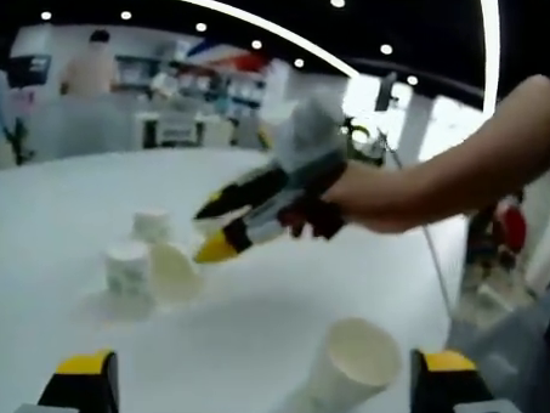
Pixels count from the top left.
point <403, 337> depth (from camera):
0.319 m
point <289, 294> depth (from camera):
0.363 m
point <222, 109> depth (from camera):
3.919 m
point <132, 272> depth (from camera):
0.228 m
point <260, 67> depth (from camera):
5.560 m
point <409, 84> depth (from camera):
4.508 m
